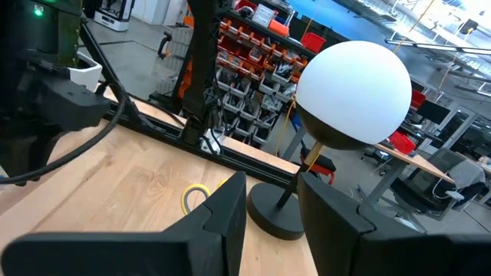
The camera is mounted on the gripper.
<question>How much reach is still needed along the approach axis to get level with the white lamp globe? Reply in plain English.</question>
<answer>It's 30.5 cm.</answer>
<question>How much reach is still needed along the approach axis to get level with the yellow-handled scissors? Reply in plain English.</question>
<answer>It's 36.5 cm.</answer>
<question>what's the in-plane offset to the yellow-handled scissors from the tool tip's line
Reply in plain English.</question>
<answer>Translate 11.8 cm left and 22.8 cm down.</answer>
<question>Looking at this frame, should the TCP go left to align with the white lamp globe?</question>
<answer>No.</answer>
